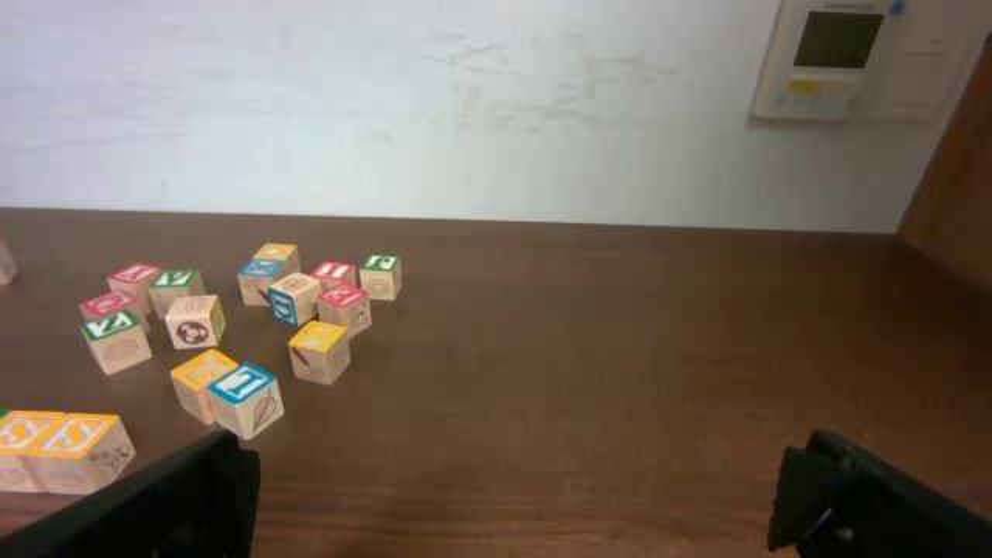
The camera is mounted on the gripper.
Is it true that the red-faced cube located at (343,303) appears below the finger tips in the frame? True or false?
false
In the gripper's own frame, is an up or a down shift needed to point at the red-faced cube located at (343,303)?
down
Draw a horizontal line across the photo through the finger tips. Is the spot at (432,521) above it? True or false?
false
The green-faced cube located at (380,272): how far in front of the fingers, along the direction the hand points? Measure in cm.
~33.2 centimeters
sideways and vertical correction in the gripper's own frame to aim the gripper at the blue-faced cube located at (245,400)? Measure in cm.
left by 14.8 centimeters, down by 11.9 centimeters
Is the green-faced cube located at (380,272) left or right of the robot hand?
left
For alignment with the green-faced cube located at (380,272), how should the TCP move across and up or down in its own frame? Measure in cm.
left by 10.0 centimeters, down by 10.8 centimeters
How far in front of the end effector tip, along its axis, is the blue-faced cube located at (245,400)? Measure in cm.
~16.8 centimeters
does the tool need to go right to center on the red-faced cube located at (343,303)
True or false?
false
